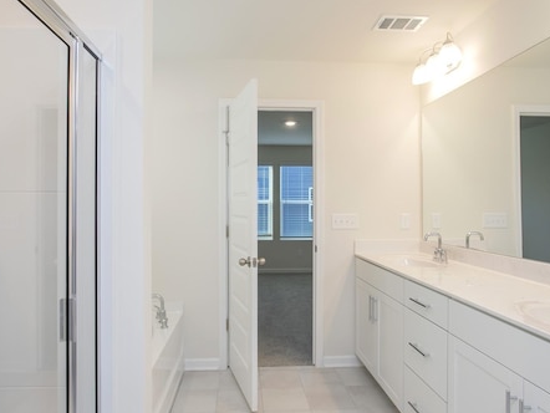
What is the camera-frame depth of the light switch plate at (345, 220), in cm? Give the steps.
Opposite edges: (331, 221), (358, 221)
True size across the view: about 21.5 cm
Apparent size = 358 - 331 = 27 px
Focal length: about 330 px
Depth = focal length * true size / apparent size = 330 * 21.5 / 27 = 262.8 cm
